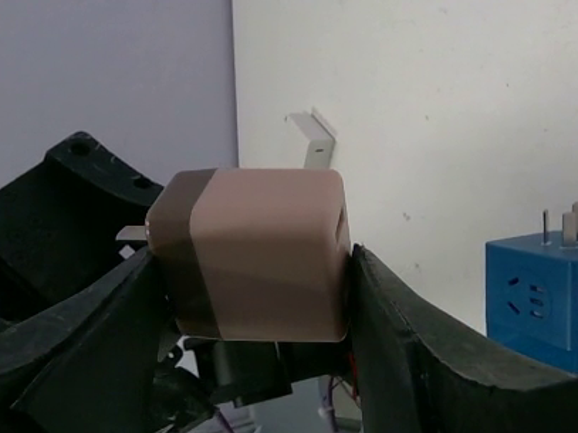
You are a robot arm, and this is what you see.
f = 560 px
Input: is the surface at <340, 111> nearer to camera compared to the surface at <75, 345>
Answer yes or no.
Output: no
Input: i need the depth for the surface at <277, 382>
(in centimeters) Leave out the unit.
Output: 50.2
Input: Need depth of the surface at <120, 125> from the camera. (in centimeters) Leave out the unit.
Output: 73.1
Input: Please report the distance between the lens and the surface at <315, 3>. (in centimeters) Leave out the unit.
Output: 55.2
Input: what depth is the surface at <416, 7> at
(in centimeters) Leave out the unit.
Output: 41.7
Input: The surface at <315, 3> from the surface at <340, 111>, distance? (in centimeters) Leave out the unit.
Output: 11.6
